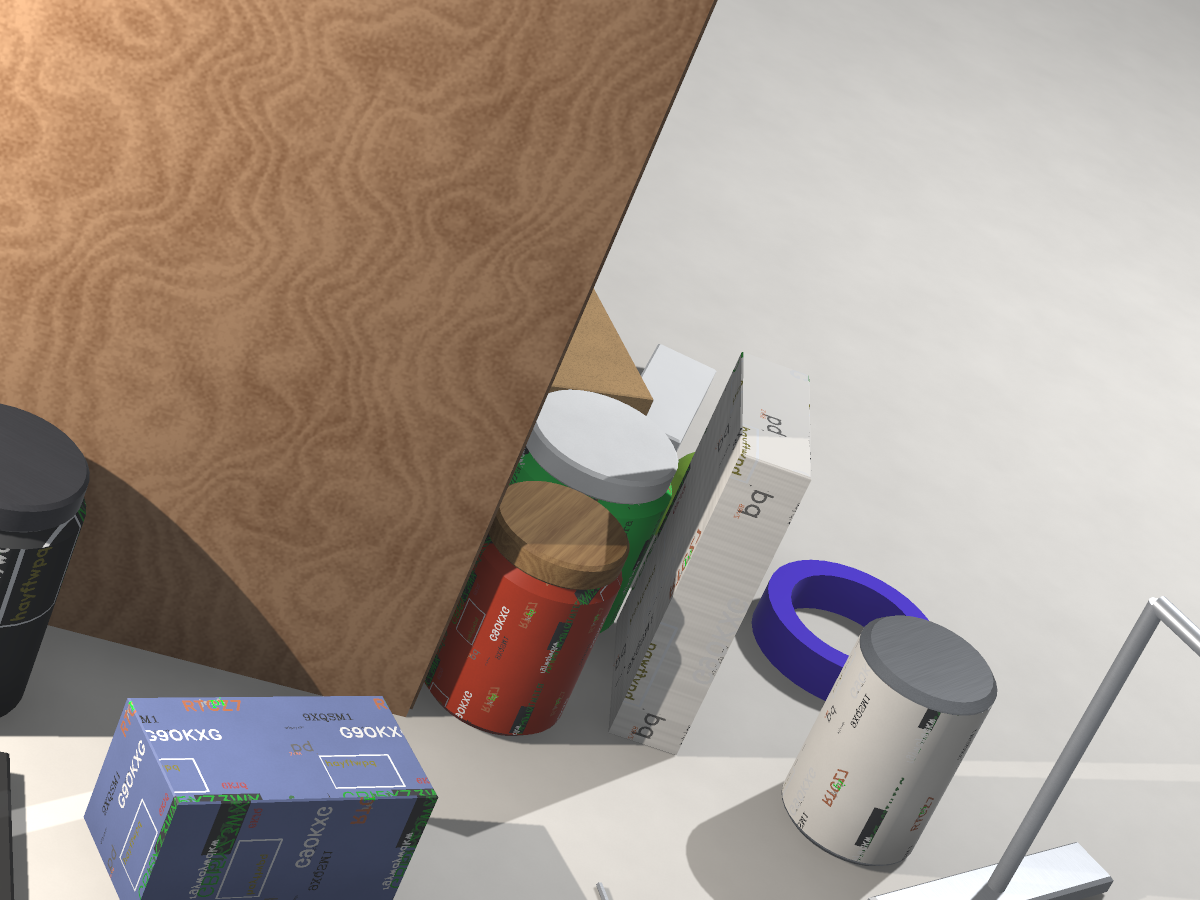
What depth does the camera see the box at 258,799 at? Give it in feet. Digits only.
4.4

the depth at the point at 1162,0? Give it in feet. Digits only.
9.3

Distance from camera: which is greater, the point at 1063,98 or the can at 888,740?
point at 1063,98

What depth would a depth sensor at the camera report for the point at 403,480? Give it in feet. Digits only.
4.8

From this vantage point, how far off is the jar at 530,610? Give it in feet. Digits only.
5.0

